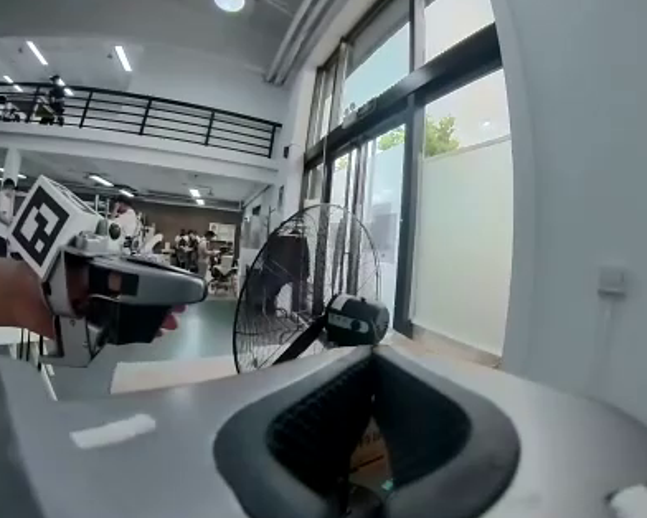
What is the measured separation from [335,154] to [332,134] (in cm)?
26.2

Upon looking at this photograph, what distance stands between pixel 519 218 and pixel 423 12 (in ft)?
6.733

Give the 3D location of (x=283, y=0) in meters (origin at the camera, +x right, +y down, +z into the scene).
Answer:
(-0.860, -3.976, 2.783)

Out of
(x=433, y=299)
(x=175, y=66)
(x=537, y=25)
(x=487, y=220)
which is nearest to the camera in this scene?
(x=537, y=25)

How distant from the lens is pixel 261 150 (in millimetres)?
4758

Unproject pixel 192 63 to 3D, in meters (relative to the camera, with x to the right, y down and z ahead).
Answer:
(-2.794, -3.709, 3.946)

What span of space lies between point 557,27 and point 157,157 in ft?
18.158

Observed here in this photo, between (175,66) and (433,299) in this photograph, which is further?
(175,66)

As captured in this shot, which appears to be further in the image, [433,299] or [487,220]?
[433,299]

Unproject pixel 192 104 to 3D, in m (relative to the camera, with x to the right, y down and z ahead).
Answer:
(-2.662, -2.857, 4.167)

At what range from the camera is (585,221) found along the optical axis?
51.1 centimetres

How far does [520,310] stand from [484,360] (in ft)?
1.778

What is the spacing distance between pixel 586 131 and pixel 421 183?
1.178 meters

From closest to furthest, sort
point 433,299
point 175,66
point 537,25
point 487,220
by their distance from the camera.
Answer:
point 537,25, point 487,220, point 433,299, point 175,66

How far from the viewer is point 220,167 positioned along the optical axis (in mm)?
4545

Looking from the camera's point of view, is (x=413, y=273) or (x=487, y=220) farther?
(x=413, y=273)

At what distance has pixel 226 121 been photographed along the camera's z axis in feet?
14.556

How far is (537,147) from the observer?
2.090 ft

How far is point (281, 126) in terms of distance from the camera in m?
4.749

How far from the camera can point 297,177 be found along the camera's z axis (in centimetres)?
403.4

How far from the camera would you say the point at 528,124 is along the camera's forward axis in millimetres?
652

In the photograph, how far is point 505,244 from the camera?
1023 millimetres

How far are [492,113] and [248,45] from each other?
5223 millimetres
